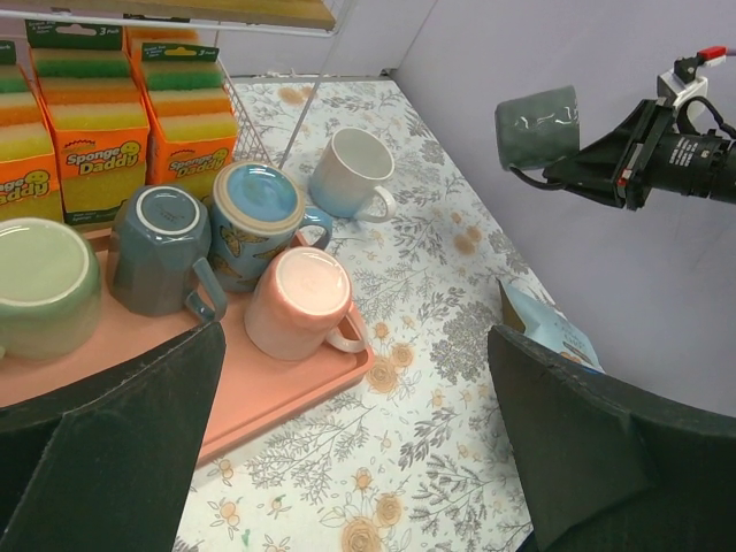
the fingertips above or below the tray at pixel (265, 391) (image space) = above
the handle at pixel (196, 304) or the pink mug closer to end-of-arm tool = pink mug
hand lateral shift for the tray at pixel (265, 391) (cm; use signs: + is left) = +9.0
